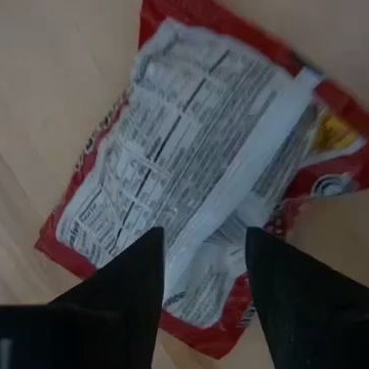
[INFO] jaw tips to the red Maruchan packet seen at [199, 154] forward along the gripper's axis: 2.0 cm
